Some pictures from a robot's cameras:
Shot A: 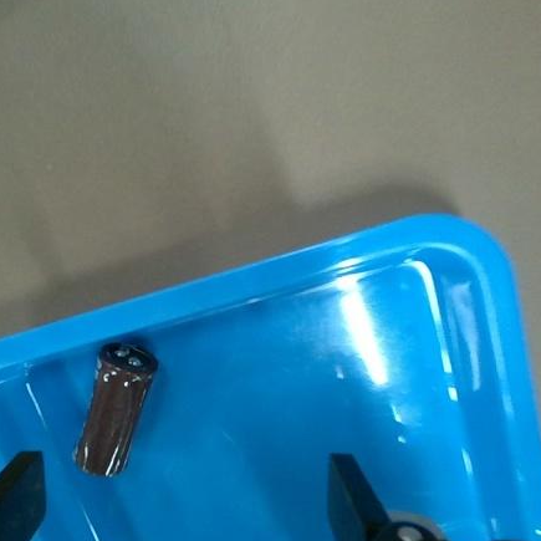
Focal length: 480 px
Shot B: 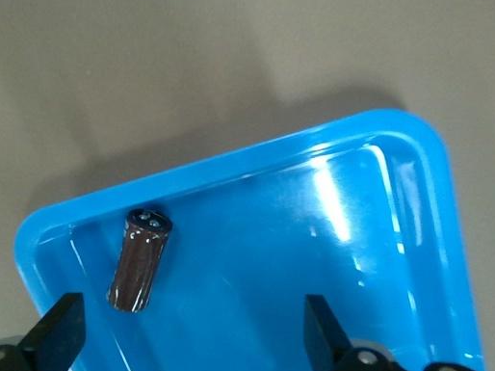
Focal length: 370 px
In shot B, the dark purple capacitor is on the left.
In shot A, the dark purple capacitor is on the left.
